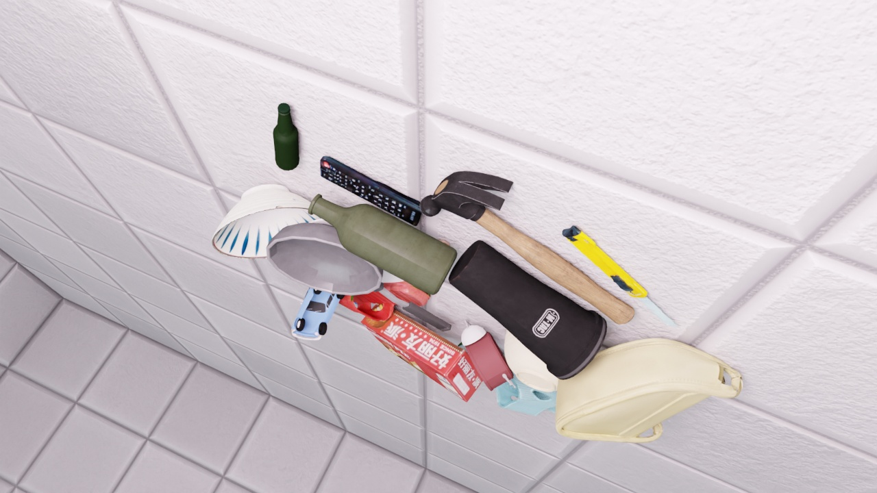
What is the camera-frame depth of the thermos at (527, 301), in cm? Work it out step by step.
Opposite edges: (467, 248), (592, 359)
Actual size across the line of sight: about 22.8 cm
Size in the image = sqrt((592 - 467)^2 + (359 - 248)^2) = 167 px
Focal length: about 630 px
Depth = focal length * actual size / size in the image = 630 * 22.8 / 167 = 86.0 cm
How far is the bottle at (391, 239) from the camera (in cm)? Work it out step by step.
Opposite edges: (311, 201), (448, 274)
Actual size across the line of sight: about 21.1 cm
Size in the image = sqrt((448 - 311)^2 + (274 - 201)^2) = 155 px
Depth = focal length * actual size / size in the image = 630 * 21.1 / 155 = 85.8 cm
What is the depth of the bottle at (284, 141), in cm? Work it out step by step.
Opposite edges: (283, 102), (289, 170)
Actual size across the line of sight: about 8.7 cm
Size in the image = sqrt((289 - 283)^2 + (170 - 102)^2) = 68 px
Depth = focal length * actual size / size in the image = 630 * 8.7 / 68 = 80.6 cm
